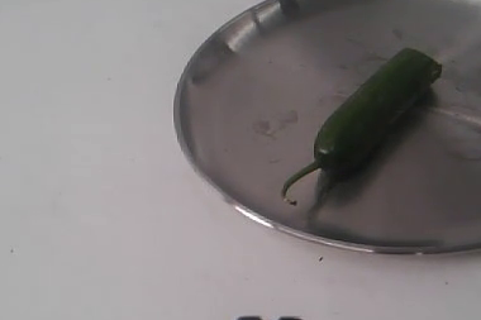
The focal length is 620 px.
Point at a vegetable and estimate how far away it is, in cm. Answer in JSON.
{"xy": [370, 116], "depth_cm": 33.6}
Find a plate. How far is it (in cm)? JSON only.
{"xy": [238, 86], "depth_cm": 40.2}
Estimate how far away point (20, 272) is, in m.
0.31
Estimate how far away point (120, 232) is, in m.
0.33
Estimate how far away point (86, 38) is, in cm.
49.3
